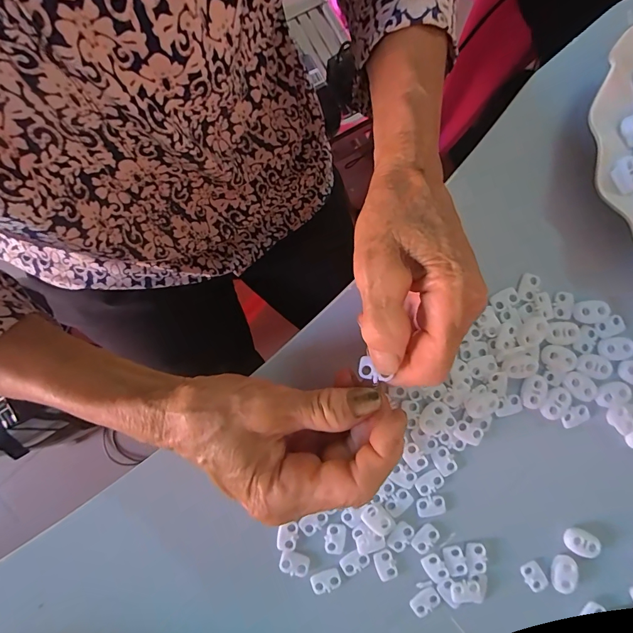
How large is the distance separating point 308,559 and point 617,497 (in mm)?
202

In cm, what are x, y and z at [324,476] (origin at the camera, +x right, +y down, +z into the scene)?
(0.4, 7.6, 18.3)

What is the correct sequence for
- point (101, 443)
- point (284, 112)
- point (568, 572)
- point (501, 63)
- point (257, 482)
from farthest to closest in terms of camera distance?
point (101, 443) > point (501, 63) > point (284, 112) > point (568, 572) > point (257, 482)

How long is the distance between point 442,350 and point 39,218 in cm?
23.5

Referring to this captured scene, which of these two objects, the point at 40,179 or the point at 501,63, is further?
the point at 501,63

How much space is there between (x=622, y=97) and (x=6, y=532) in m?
1.271

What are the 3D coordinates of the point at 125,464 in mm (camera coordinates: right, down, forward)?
(-458, 354, 927)

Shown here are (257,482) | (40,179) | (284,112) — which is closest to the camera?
(257,482)

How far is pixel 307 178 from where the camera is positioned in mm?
400

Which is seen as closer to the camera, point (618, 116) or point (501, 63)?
point (618, 116)

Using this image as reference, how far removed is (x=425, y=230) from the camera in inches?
7.03

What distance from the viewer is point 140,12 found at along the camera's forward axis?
17.4 cm

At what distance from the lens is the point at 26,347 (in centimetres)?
22.5

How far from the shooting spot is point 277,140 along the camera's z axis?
337 mm

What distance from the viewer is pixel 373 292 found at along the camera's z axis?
0.586ft

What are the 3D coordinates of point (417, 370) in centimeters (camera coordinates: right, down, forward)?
(4.9, 2.6, 18.7)

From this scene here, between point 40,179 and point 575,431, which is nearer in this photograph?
point 40,179

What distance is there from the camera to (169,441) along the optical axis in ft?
0.650

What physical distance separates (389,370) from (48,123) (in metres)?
0.219

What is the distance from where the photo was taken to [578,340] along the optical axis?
255 mm

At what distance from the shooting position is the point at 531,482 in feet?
0.825

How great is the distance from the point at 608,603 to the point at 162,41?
415 millimetres

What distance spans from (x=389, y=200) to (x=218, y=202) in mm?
206
